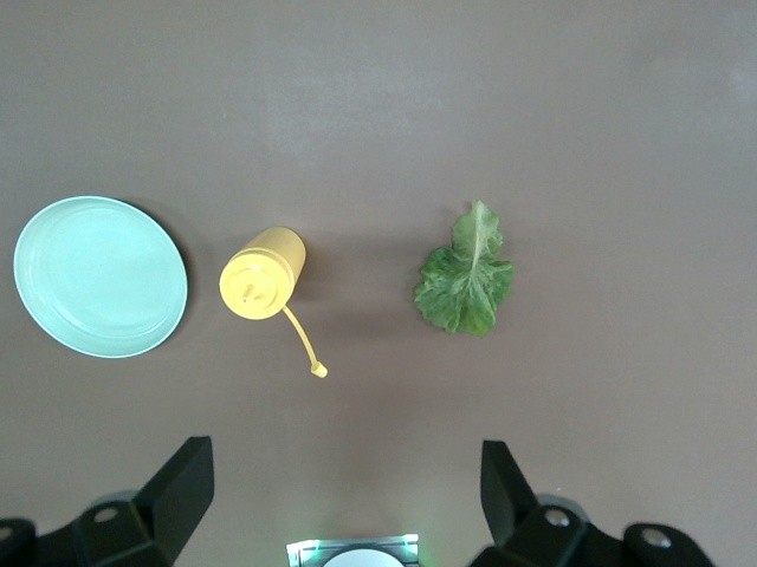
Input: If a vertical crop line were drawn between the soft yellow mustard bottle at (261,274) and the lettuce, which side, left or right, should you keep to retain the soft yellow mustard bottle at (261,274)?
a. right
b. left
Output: b
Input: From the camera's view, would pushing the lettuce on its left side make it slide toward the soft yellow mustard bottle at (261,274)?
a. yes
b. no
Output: b
